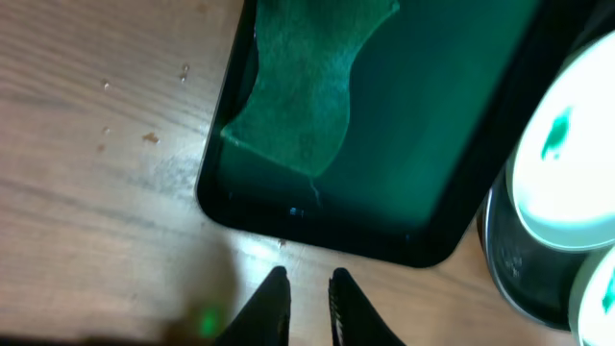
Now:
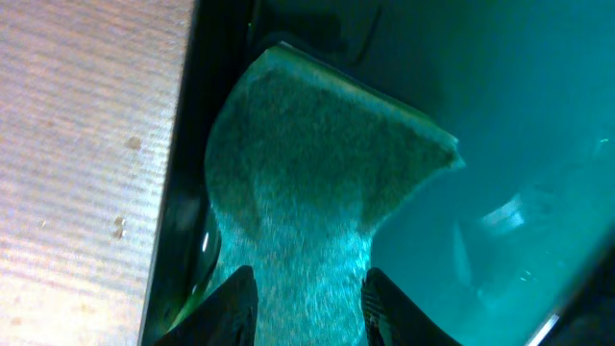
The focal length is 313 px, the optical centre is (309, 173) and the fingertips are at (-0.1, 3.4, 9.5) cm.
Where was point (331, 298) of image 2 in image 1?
[326, 104]
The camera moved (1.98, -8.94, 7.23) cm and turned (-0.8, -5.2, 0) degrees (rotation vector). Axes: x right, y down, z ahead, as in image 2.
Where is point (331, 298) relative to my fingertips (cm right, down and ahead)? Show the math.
In image 1: (326, 104)
Lens distortion: small
Corrected for the turn = (326, 104) rotated by (0.8, 5.2, 0) degrees = (355, 99)
Parallax in y = 99 - 298 = -199 px
Pixels from centre = 99 - 173 = -74 px
Depth = (focal length × move down - pixels from centre × move ahead) / parallax = (313 × (-8.94) - (-74) × 7.23) / (-199) = (-2798.22 - (-535.02)) / (-199) = -2263.2 / (-199) = 11.4 cm
Right of the camera = (x - centre x) × depth / focal length = (331 - 309) × 11.4 / 313 = 0.8 cm
Down from the camera = (y - centre y) × depth / focal length = (298 - 173) × 11.4 / 313 = 4.6 cm
Offset = (right, down, depth) - fingertips = (0.8, 4.6, 11.4) - (-0.1, 3.4, 9.5) = (0.9, 1.2, 1.9) cm
Between the fingers? no
